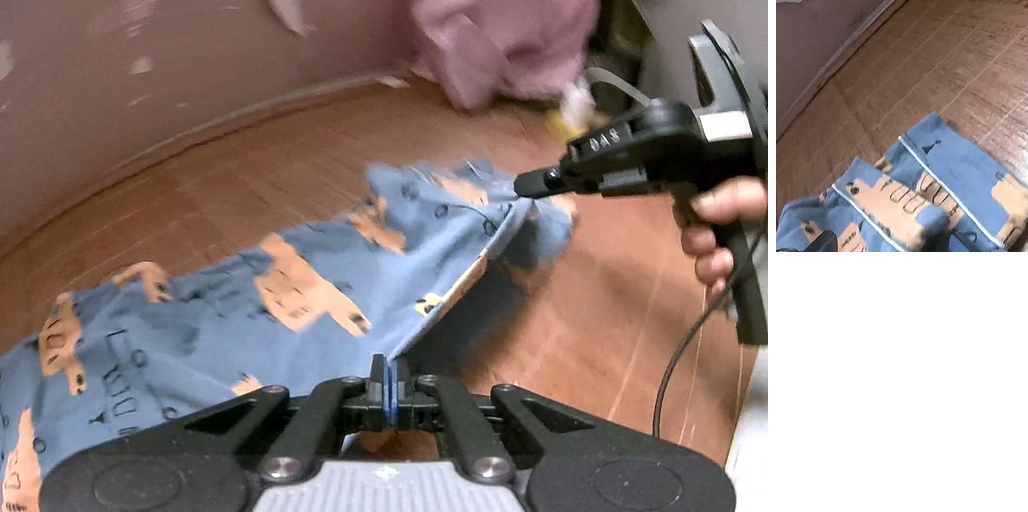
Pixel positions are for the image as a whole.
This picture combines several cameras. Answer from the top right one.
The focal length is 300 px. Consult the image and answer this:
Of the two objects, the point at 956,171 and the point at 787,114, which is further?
the point at 787,114

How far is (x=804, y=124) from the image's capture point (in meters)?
0.466

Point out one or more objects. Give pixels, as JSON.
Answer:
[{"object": "pants", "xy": [910, 203]}]

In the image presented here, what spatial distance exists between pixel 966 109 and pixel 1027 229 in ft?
0.386

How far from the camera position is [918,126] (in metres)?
0.253

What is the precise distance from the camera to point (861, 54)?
0.475 meters

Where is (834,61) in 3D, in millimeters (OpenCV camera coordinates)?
(-120, -119, 535)

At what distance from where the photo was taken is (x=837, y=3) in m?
0.537

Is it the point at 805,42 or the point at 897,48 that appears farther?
the point at 805,42

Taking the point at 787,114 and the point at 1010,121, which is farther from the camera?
the point at 787,114

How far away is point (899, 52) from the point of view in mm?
396

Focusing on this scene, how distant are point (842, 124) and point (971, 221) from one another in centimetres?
24.2

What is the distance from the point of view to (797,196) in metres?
0.351

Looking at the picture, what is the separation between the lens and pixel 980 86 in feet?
0.830

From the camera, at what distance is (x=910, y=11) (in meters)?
0.457

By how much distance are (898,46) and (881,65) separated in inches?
1.38

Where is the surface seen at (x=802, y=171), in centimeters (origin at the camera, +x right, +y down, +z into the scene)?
(-12.8, 5.6, 37.9)

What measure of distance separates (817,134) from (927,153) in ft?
0.728
